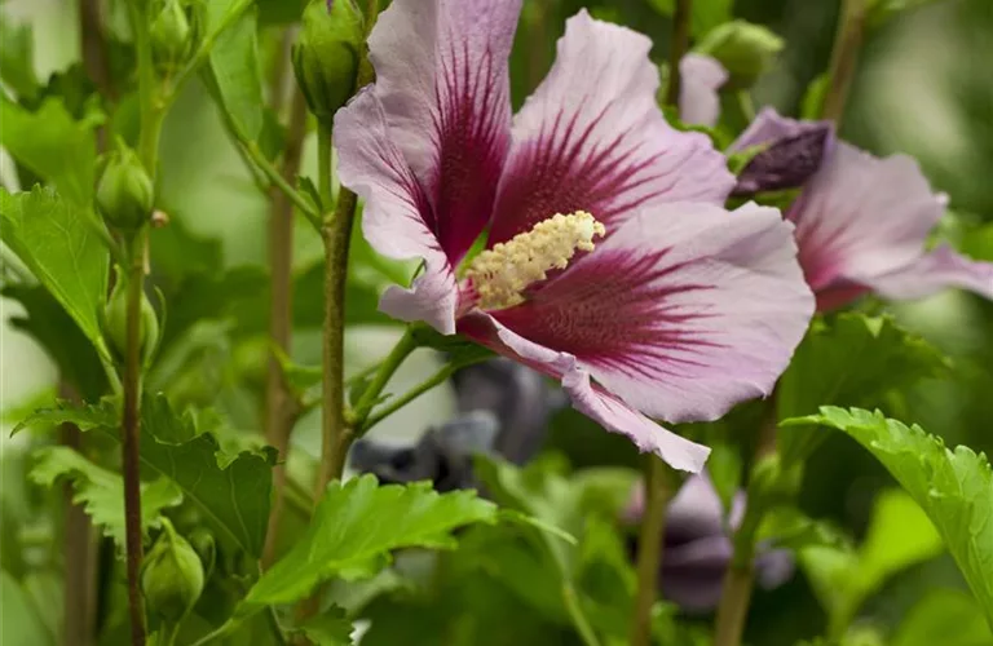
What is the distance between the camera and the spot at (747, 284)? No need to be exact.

about 0.43 m

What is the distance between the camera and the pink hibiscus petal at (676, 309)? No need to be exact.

about 0.43 m

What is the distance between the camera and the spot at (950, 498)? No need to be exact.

about 0.41 m

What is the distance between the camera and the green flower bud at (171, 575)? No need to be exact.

about 0.41 m

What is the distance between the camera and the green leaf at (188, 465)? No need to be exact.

about 0.42 m

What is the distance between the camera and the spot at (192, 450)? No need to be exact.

about 0.42 m

